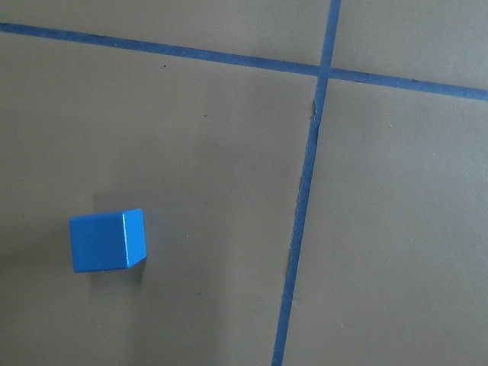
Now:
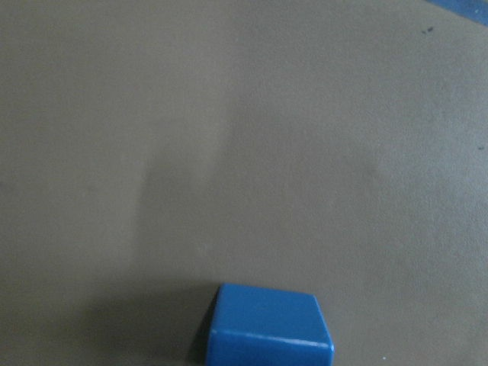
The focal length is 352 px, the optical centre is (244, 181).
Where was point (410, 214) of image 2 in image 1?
[179, 156]
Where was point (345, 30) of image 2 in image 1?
[126, 76]
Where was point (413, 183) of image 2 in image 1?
[177, 140]
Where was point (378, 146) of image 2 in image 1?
[155, 126]
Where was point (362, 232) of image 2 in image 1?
[158, 170]
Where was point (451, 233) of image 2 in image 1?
[202, 161]
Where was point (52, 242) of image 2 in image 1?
[6, 212]
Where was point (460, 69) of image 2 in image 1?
[184, 81]
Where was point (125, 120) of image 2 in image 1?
[32, 142]
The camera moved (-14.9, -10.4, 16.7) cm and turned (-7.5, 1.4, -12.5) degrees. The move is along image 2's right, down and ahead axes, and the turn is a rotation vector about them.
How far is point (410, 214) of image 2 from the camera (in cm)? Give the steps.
In image 1: (179, 156)
Lens distortion: small
Corrected for the turn = (179, 156) rotated by (7.5, -1.4, 12.5) degrees = (181, 94)
Parallax in x = 181 − 410 = -229 px
Pixels from centre = 181 − 244 = -63 px
Depth = (focal length × move right − pixels from centre × move ahead) ÷ parallax = (352 × (-14.9) − (-63) × 16.7) ÷ (-229) = (-5244.8 − (-1052.1)) ÷ (-229) = -4192.7 ÷ (-229) = 18.3 cm
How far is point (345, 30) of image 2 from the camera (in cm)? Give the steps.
In image 1: (126, 76)
Lens distortion: small
Corrected for the turn = (126, 76) rotated by (7.5, -1.4, 12.5) degrees = (142, -3)
Parallax in x = 142 − 345 = -203 px
Pixels from centre = 142 − 244 = -102 px
Depth = (focal length × move right − pixels from centre × move ahead) ÷ parallax = (352 × (-14.9) − (-102) × 16.7) ÷ (-203) = (-5244.8 − (-1703.4)) ÷ (-203) = -3541.4 ÷ (-203) = 17.4 cm
